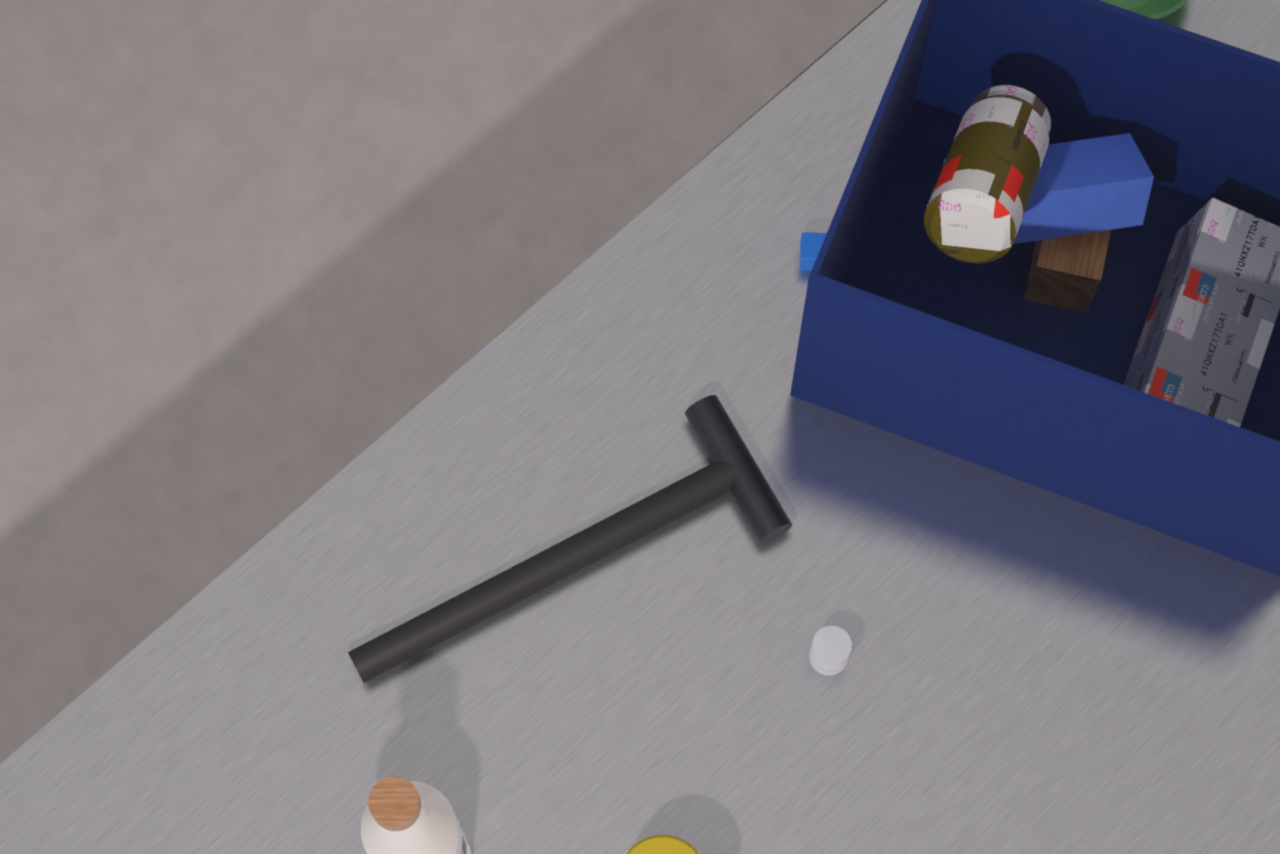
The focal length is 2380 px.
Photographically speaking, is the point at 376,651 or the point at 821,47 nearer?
the point at 376,651

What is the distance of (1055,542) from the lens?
1699mm

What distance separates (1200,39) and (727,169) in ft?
1.241

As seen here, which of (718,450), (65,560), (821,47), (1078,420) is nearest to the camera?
(1078,420)

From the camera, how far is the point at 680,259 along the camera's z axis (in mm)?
1773

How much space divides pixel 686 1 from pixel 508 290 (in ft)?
1.279

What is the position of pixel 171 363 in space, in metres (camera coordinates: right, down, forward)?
(-0.485, -0.066, 2.470)

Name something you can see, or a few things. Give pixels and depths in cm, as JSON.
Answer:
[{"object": "box", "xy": [1211, 314], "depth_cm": 167.1}, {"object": "hammer", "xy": [595, 543], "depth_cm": 167.4}]

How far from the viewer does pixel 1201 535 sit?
1.676 metres

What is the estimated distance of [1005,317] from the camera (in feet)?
5.750

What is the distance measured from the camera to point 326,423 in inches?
96.37

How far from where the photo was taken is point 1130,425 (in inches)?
60.88

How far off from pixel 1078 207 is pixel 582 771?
1.715ft

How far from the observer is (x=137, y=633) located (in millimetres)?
2376

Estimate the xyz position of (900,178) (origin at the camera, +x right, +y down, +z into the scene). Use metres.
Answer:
(0.196, -0.187, 1.790)

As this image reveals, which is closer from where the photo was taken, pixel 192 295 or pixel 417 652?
pixel 417 652

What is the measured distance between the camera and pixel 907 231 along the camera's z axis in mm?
1776

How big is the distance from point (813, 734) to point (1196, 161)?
50.1cm
